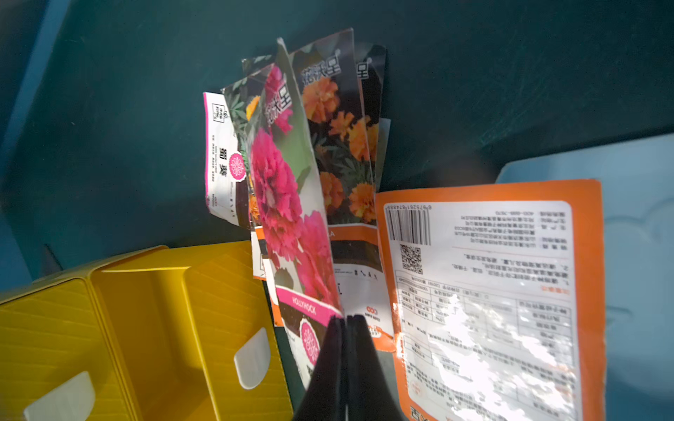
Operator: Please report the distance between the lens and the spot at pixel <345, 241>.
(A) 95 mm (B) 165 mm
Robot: B
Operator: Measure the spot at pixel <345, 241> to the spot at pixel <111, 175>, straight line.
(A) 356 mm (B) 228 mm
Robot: A
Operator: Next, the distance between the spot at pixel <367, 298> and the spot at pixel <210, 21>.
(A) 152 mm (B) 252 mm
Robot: B
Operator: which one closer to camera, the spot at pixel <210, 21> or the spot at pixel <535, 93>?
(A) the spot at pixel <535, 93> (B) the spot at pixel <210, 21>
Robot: A
